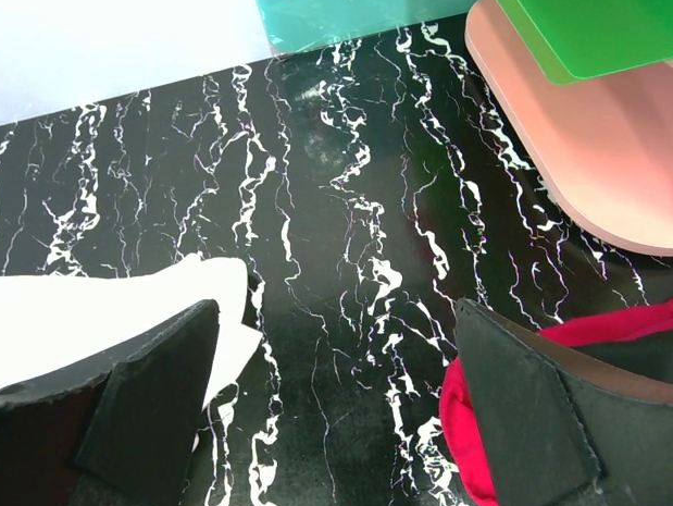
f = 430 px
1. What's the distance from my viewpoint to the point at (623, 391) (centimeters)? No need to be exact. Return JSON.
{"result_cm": 7}
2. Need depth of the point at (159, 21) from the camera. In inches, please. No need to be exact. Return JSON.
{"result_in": 20}
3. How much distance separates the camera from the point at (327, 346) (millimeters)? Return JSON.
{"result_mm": 382}
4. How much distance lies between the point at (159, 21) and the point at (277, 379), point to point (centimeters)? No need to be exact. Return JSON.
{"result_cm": 44}
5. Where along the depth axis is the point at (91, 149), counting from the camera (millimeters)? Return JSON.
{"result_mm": 544}
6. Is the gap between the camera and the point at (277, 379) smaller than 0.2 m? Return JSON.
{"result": false}
